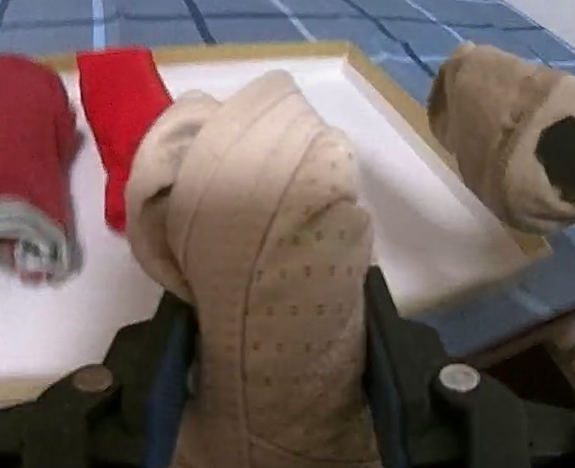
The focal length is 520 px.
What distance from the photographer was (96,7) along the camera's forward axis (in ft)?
1.54

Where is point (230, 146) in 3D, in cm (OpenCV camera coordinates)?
(-1.2, -1.8, 10.5)

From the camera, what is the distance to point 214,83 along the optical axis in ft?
1.27

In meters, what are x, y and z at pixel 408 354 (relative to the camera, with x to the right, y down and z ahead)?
(0.023, 0.023, 0.094)

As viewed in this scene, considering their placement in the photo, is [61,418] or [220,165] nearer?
[61,418]

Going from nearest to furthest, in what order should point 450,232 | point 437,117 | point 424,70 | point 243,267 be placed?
point 243,267
point 437,117
point 450,232
point 424,70

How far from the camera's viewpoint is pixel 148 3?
1.611ft

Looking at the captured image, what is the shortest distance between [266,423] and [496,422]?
4.5 centimetres

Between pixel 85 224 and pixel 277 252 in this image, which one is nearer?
pixel 277 252

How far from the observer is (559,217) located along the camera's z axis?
143mm

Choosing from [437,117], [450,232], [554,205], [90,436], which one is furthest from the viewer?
[450,232]

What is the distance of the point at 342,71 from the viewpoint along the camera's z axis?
16.94 inches

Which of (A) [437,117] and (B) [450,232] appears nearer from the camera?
(A) [437,117]

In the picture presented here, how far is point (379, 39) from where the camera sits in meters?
0.52

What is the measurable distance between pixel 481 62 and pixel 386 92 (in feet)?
0.77

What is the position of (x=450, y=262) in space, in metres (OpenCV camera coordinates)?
(0.095, 0.019, 0.292)

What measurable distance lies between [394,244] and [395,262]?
0.048 ft

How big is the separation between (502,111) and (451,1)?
2.112ft

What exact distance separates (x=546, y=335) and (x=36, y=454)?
0.923ft

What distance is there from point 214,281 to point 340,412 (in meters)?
0.04

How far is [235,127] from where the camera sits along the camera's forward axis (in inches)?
4.21

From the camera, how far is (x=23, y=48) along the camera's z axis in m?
0.39

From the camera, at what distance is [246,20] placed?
0.49 m
